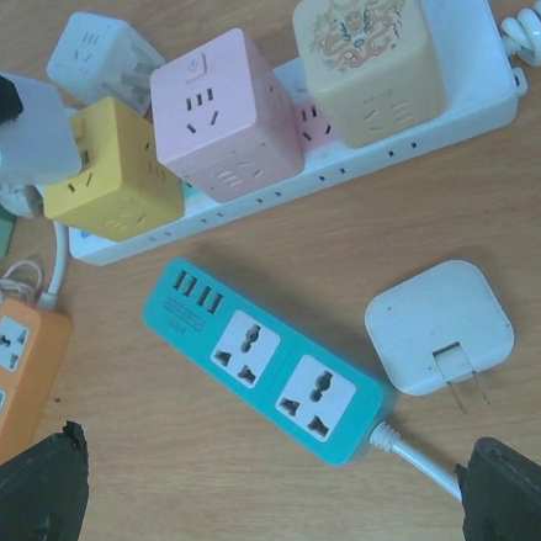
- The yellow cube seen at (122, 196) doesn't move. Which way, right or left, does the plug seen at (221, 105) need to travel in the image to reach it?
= left
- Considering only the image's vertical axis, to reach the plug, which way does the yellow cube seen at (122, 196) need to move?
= up
